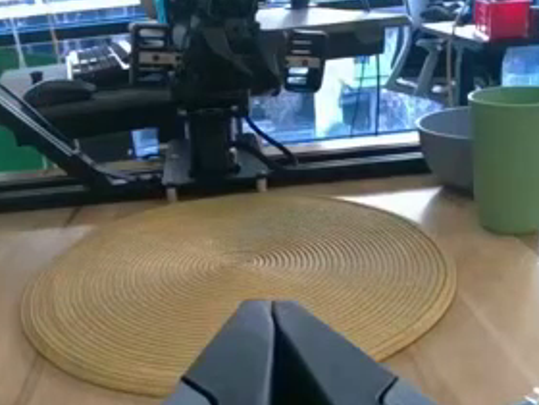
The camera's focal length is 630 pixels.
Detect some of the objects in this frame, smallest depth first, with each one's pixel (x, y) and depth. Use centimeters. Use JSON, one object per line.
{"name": "round woven placemat", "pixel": [135, 301], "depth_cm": 50.3}
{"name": "gray bowl", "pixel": [445, 143], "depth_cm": 65.7}

